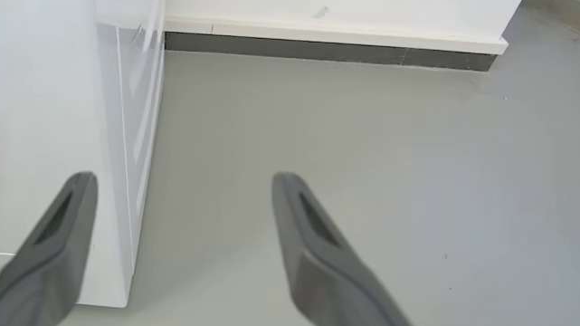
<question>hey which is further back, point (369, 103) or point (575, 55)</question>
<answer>Of point (369, 103) and point (575, 55), the more distant from the viewpoint is point (575, 55).</answer>
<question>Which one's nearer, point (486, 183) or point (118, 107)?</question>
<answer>Of point (486, 183) and point (118, 107), the one in front from the camera's view is point (118, 107).</answer>
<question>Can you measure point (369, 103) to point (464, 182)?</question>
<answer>Between point (369, 103) and point (464, 182), the distance is 8.6 inches.</answer>
